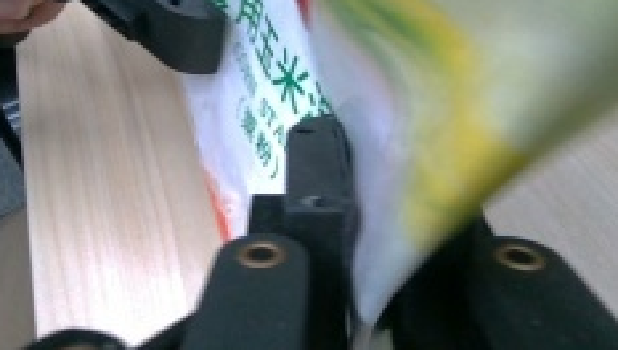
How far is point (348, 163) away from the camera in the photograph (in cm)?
9.2

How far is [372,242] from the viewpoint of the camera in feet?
0.274

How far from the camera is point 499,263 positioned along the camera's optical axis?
0.071 m

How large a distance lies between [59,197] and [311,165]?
19.8 cm

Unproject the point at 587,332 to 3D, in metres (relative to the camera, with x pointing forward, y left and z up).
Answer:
(0.059, -0.027, -0.015)

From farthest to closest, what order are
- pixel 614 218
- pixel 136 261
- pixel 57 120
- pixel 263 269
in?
pixel 57 120
pixel 136 261
pixel 614 218
pixel 263 269

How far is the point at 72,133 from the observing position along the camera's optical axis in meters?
0.270

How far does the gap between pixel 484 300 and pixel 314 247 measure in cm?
2.3

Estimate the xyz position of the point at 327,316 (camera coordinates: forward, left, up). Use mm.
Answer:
(81, -3, -19)

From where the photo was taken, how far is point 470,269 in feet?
0.233

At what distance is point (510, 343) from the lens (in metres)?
0.059

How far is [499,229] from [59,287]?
0.551 feet

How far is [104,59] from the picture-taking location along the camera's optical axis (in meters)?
0.293

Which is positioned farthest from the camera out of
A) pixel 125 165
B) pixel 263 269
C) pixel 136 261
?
pixel 125 165

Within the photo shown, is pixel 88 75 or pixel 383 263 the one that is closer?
pixel 383 263

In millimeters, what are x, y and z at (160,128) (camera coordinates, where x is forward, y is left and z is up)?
(261, 68, 21)

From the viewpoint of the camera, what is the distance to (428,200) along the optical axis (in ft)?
0.270

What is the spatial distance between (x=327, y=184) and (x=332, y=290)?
0.048ft

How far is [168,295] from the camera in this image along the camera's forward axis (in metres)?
0.218

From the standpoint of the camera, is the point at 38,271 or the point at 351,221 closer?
the point at 351,221

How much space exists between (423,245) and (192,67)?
0.097 meters
